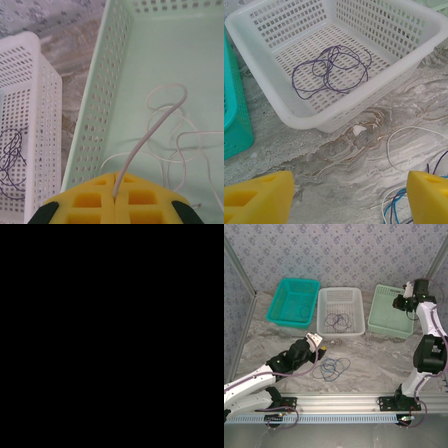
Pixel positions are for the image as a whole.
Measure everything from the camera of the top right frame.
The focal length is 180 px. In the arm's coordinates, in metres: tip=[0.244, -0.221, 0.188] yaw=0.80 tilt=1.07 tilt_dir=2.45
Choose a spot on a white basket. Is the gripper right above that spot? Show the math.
White basket: pixel (396, 70)
Where the gripper would land: (369, 216)
Gap right in the image ~ 0.048 m
Gap up in the image ~ 0.140 m
Image right, in the arm's axes = (cos(yaw), sin(yaw)) = (cos(0.80), sin(0.80)) = (0.697, 0.717)
Image up, in the arm's axes = (-sin(yaw), cos(yaw)) = (-0.717, 0.697)
Move = gap right * image right + gap up * image up = 0.048 * (0.697, 0.717) + 0.140 * (-0.717, 0.697) = (-0.067, 0.132) m
Target = tip + move = (0.244, -0.221) + (-0.067, 0.132) = (0.177, -0.089) m
Distance to move = sqrt((-0.067)**2 + 0.132**2) = 0.148 m
Lined up (within 0.02 m)? 0.148 >= 0.02, so no
